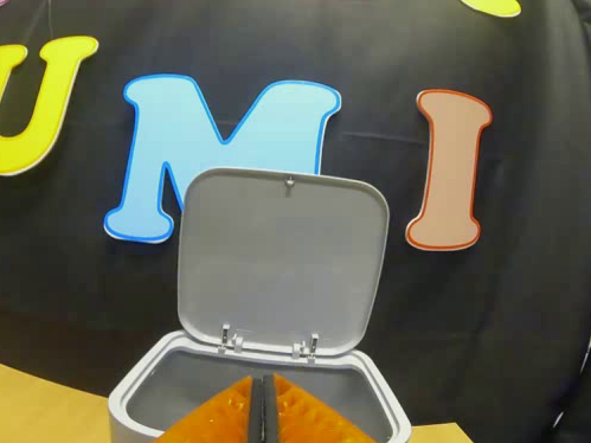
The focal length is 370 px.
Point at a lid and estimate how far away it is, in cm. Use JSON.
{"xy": [286, 229], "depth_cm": 32.9}
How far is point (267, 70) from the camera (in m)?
0.550
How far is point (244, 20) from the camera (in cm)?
55.5
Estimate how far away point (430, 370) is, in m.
0.589
